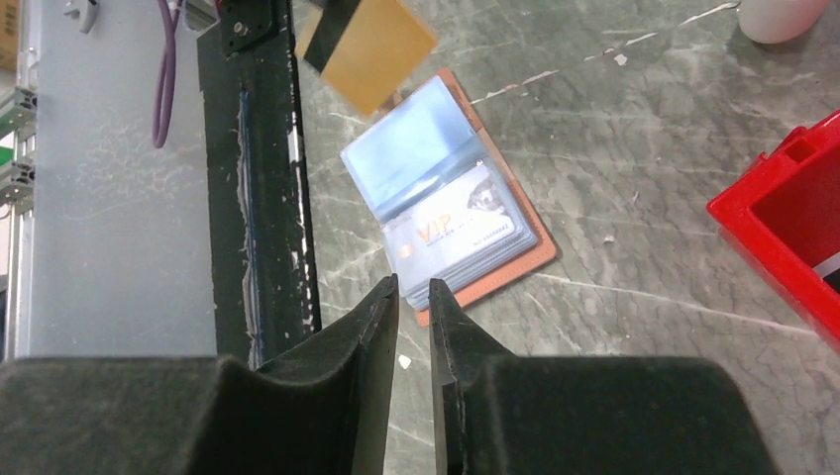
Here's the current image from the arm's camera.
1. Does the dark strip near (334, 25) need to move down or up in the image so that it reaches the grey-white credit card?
down
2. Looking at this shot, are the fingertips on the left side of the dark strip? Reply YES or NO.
NO
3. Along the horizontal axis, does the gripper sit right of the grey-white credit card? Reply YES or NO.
NO
